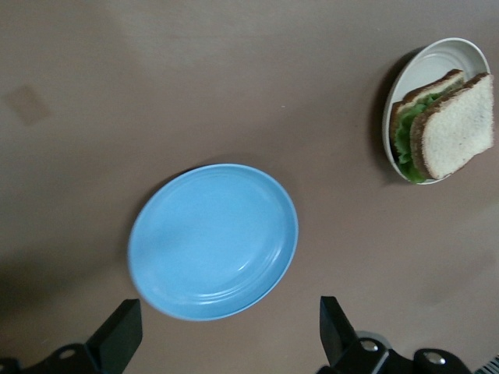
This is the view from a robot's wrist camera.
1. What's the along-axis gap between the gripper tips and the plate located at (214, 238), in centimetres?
It's 19.9cm.
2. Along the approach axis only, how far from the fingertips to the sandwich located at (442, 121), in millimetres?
Close to 226mm.
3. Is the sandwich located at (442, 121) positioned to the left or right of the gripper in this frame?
Easy: right.
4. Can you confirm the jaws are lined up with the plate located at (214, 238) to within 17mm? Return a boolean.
false
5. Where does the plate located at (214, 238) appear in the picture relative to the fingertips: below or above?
In the picture, the plate located at (214, 238) is above the fingertips.
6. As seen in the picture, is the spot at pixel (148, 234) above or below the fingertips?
The spot at pixel (148, 234) appears above the fingertips in the picture.
